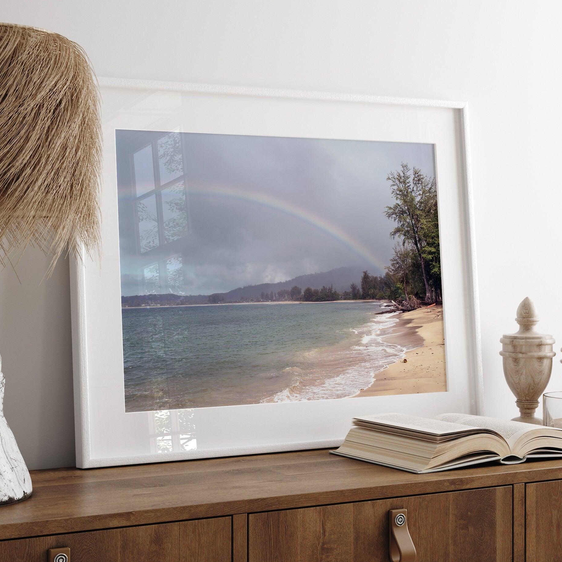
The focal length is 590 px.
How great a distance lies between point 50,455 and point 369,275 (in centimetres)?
81

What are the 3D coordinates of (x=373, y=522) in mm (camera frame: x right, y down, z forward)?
(157, 409, 1005)

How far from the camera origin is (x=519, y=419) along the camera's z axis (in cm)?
144

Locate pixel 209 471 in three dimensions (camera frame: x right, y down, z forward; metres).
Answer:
(-0.14, 0.37, 1.14)

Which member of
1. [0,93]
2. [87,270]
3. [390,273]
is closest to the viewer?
[0,93]

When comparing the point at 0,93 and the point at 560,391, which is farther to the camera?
the point at 560,391

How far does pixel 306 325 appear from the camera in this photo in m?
1.36

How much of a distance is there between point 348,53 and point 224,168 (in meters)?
0.43

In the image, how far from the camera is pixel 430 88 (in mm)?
1522

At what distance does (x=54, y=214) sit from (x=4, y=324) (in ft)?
1.37

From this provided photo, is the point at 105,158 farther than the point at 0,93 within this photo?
Yes

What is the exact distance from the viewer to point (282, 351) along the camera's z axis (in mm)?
1342

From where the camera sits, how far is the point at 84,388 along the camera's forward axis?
1.19 m

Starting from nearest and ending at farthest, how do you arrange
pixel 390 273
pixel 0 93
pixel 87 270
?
pixel 0 93
pixel 87 270
pixel 390 273

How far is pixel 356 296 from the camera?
1412mm

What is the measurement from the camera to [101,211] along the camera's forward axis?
1240mm

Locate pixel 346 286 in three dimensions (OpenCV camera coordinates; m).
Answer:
(0.15, 0.01, 1.41)

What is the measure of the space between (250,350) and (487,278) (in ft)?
2.15

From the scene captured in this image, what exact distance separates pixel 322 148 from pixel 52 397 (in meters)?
0.81

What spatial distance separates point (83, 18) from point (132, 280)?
1.85 ft

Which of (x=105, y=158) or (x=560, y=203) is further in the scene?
(x=560, y=203)

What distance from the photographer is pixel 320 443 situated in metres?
1.33

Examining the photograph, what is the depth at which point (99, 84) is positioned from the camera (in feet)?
4.08
